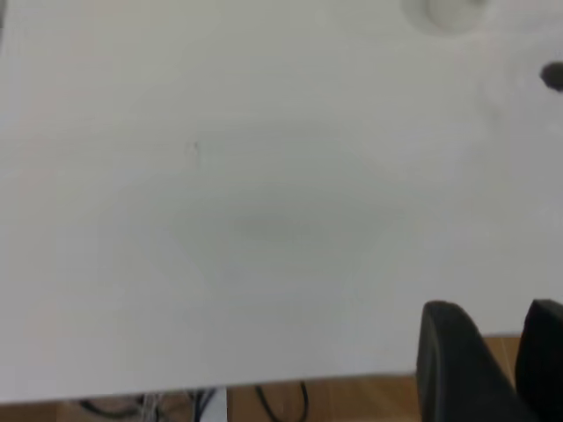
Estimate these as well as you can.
Of the spot at pixel x=137, y=75 and the spot at pixel x=48, y=275, is the latter farther from the camera? Write 1 for yes and 0 for no. Answer: 0
What distance is the spot at pixel x=471, y=153 from the camera at? Answer: Roughly 21.6 in from the viewpoint.
distance camera the spot at pixel x=266, y=229 Answer: 20.7 in.
